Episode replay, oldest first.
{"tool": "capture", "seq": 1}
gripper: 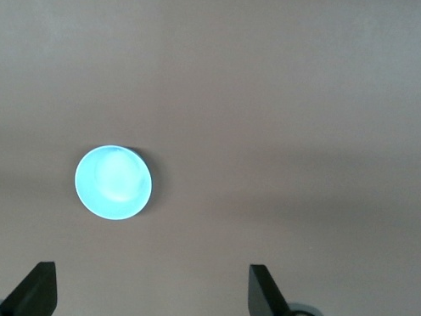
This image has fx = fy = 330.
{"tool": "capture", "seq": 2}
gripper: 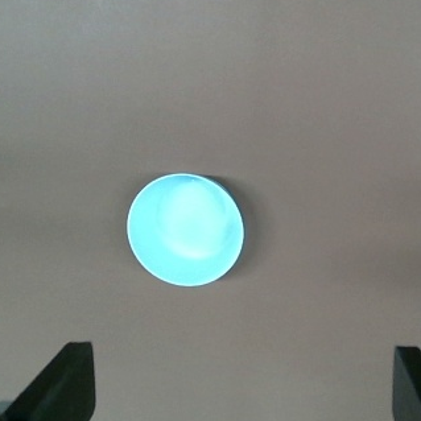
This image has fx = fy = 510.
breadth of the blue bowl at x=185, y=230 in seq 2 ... 0.12 m
